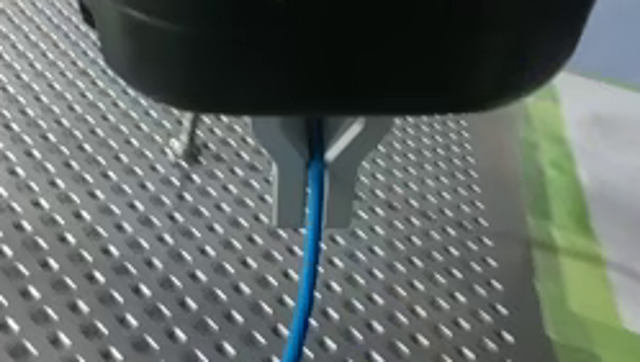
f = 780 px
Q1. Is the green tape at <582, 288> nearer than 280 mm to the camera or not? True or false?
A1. false

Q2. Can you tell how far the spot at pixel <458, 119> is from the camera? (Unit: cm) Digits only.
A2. 58.7

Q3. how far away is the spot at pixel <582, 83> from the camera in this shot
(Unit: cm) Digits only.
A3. 75.5

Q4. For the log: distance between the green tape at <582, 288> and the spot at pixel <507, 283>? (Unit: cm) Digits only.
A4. 4.4

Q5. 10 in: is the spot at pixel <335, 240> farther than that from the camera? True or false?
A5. true

